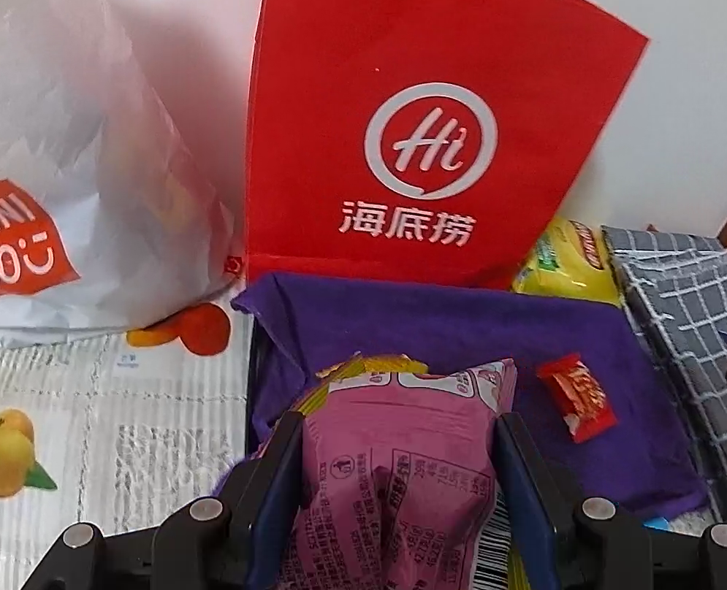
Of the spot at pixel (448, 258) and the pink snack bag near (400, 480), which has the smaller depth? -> The pink snack bag near (400, 480), by the look of it.
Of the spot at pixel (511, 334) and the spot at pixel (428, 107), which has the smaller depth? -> The spot at pixel (428, 107), by the look of it.
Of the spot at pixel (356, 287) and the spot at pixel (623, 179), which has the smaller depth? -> The spot at pixel (356, 287), by the look of it.
